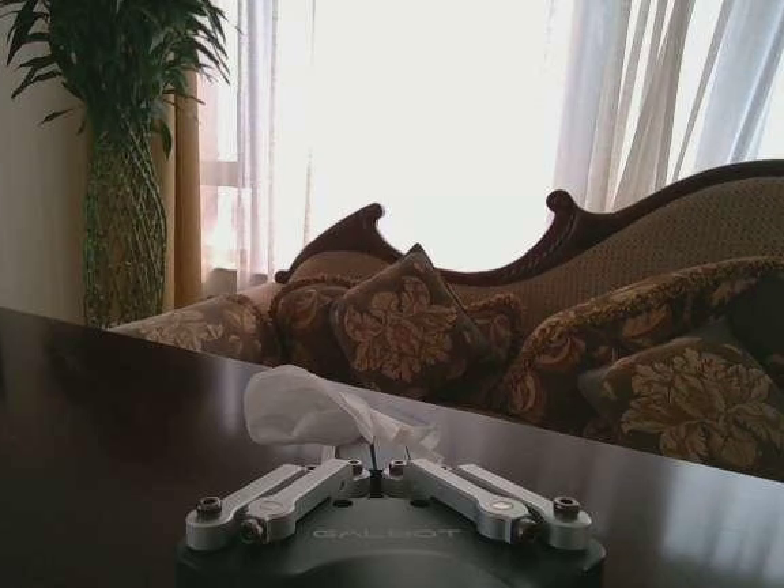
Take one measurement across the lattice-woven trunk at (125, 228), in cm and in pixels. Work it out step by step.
Actual size ≈ 27.4 cm
Edge pixels: (86, 228), (165, 228)
Size in the image = 165 − 86 = 79 px
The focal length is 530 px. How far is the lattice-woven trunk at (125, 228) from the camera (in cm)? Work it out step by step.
Distance from the camera = focal length × actual size / size in the image = 530 × 27.4 / 79 = 183.8 cm
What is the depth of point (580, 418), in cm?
120.0
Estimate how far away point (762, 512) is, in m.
0.31
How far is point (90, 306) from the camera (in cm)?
198.7
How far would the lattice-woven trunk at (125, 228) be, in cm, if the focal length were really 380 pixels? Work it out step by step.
Distance from the camera = focal length × actual size / size in the image = 380 × 27.4 / 79 = 131.8 cm
